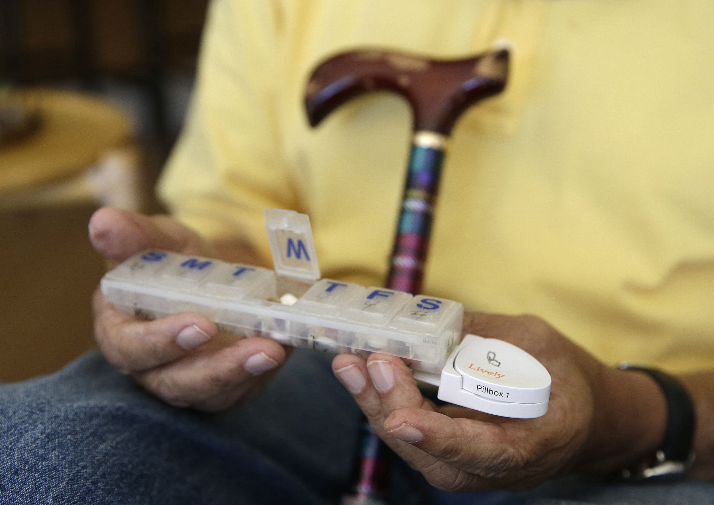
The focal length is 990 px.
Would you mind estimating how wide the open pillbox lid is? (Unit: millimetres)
~19 mm
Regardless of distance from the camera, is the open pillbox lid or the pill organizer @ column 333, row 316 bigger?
the pill organizer
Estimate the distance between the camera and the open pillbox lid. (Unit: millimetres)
~436 mm
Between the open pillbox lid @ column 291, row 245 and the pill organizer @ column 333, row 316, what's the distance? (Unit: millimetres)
~43 mm
